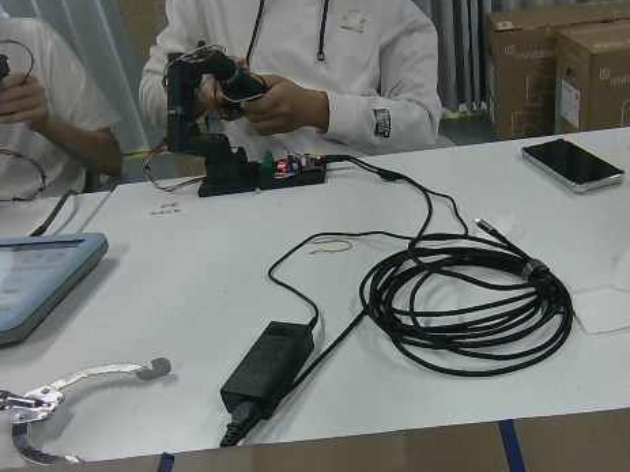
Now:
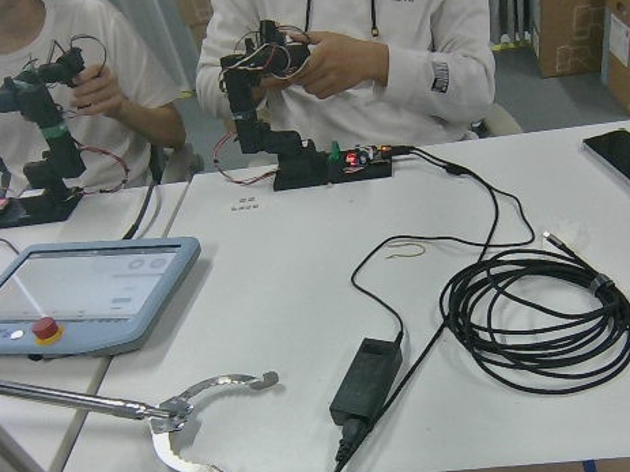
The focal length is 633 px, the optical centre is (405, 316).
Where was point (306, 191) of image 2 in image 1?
[233, 196]
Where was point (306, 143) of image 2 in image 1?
[236, 150]
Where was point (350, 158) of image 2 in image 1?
[281, 164]
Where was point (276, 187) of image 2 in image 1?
[201, 193]
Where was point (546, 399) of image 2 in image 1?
[471, 381]
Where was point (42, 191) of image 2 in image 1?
out of view
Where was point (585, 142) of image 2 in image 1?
[524, 150]
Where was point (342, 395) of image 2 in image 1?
[237, 377]
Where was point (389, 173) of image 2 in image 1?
[322, 180]
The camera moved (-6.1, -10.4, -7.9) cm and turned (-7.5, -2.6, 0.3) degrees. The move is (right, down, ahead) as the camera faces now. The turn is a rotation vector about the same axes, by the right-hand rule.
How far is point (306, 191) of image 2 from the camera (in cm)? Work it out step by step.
In image 1: (233, 196)
Lens distortion: small
With the camera's turn undone = (233, 196) rotated by (7.5, 2.6, -0.3) degrees = (257, 110)
Shift in y = 110 - 191 = -81 px
Pixels from centre = 110 - 316 = -206 px
Depth = (focal length · move down - pixels from centre · move ahead) / shift = (633 · (-10.4) - (-206) · (-7.9)) / (-81) = (-6583.2 - 1627.4) / (-81) = -8210.6 / (-81) = 101.4 cm
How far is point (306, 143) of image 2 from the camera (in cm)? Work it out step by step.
In image 1: (236, 150)
Lens distortion: small
With the camera's turn undone = (236, 150) rotated by (7.5, 2.6, -0.3) degrees = (259, 61)
Shift in y = 61 - 143 = -82 px
Pixels from centre = 61 - 316 = -255 px
Depth = (focal length · move down - pixels from centre · move ahead) / shift = (633 · (-10.4) - (-255) · (-7.9)) / (-82) = (-6583.2 - 2014.5) / (-82) = -8597.7 / (-82) = 104.9 cm
